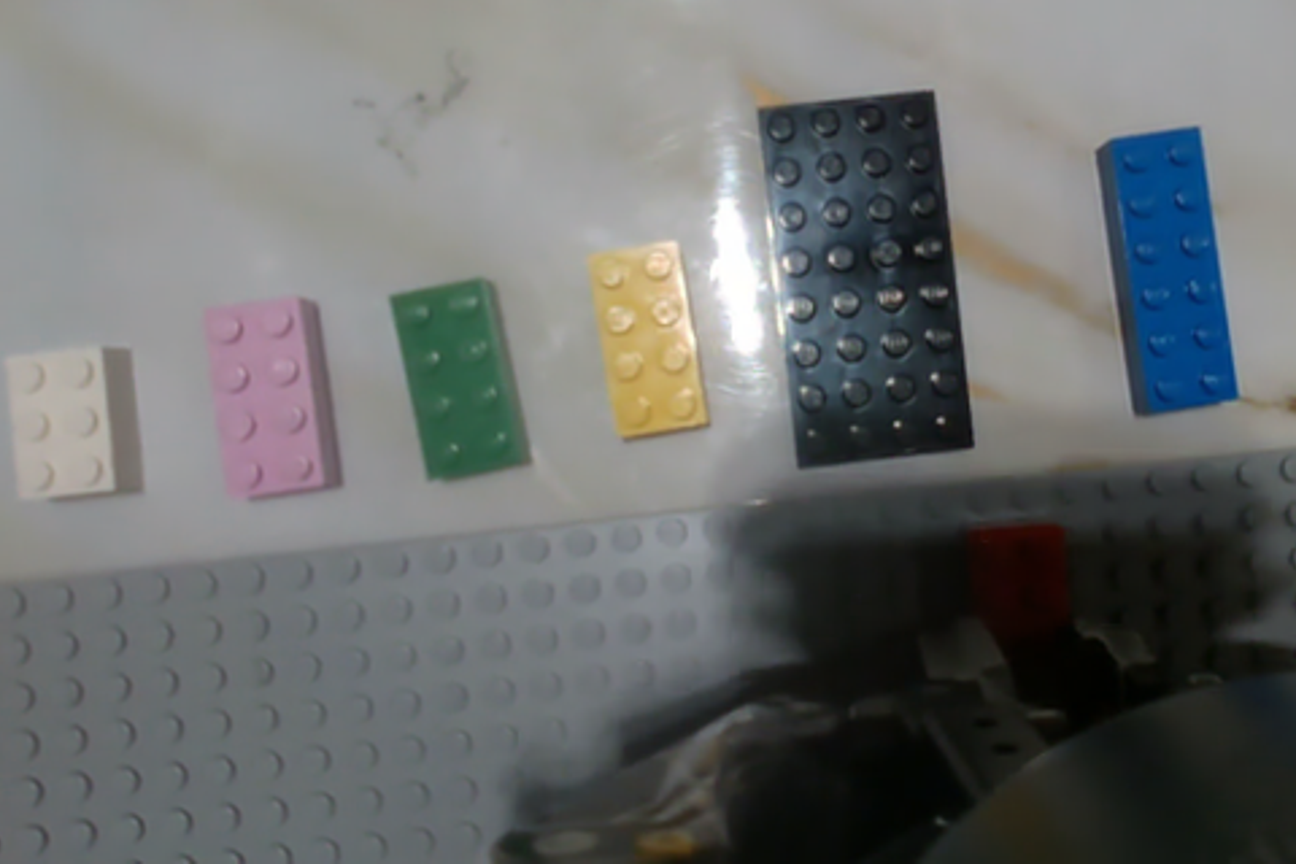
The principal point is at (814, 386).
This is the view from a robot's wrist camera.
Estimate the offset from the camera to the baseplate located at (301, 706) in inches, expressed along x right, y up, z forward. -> (-3.5, -2.2, 8.3)
